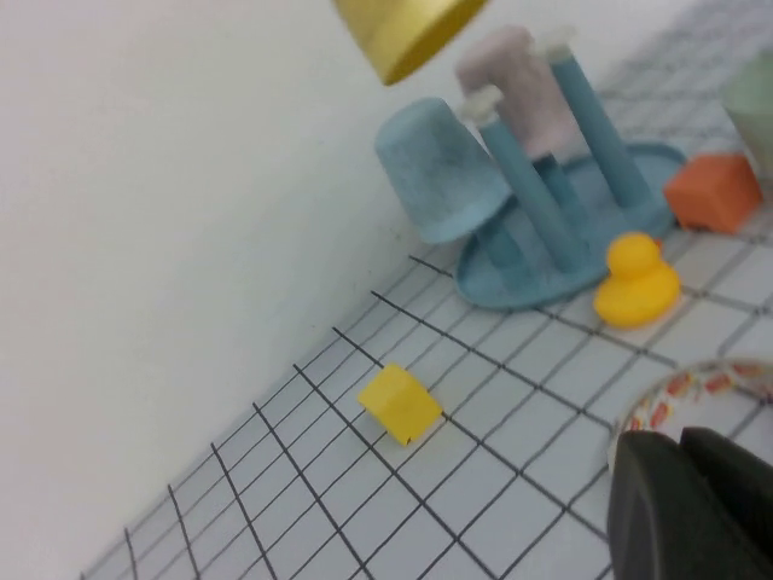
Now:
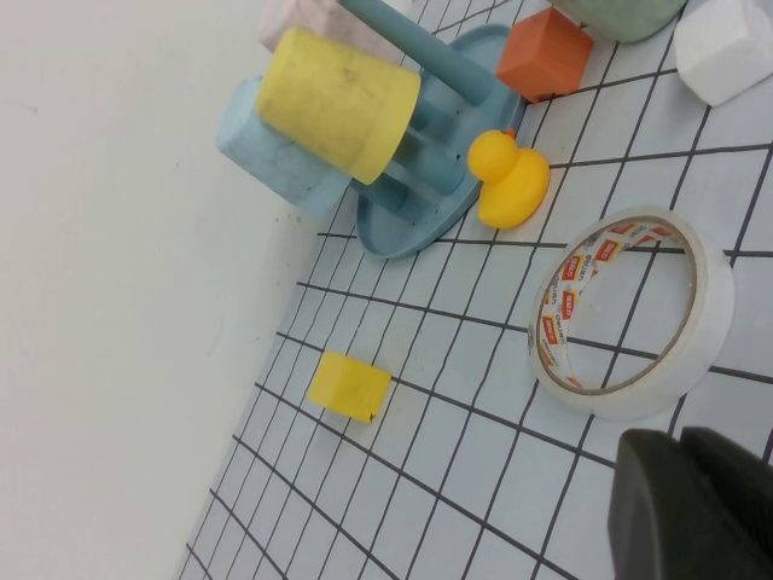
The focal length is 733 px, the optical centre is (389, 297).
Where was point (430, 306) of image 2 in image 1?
[506, 364]
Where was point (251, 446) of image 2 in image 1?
[269, 420]
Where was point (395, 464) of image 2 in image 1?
[419, 493]
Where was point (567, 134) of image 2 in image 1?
[706, 266]
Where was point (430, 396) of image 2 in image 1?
[478, 445]
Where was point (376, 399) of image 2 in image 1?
[420, 426]
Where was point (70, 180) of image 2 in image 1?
[226, 112]
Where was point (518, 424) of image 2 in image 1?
[566, 505]
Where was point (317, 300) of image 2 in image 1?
[387, 314]
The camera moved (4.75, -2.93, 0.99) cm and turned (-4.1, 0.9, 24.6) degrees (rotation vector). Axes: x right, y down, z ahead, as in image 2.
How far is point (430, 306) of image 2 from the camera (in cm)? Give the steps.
Match in image 1: (506, 364)
Lens distortion: small
With the camera's turn undone = (506, 364) rotated by (4.1, -0.9, -24.6) degrees = (501, 261)
Parallax in x = 501 - 430 = 71 px
Pixels from centre = 501 - 389 = 112 px
Depth = (focal length * move right - pixels from centre * move ahead) / parallax = (733 * 4.75 - 112 * 0.99) / 71 = (3481.75 - 110.88) / 71 = 3370.87 / 71 = 47.5 cm
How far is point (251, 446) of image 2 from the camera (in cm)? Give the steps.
Match in image 1: (269, 420)
Lens distortion: small
With the camera's turn undone = (269, 420) rotated by (4.1, -0.9, -24.6) degrees = (310, 409)
Parallax in x = 310 - 251 = 59 px
Pixels from centre = 310 - 389 = -79 px
Depth = (focal length * move right - pixels from centre * move ahead) / parallax = (733 * 4.75 - (-79) * 0.99) / 59 = (3481.75 - (-78.21)) / 59 = 3559.96 / 59 = 60.3 cm
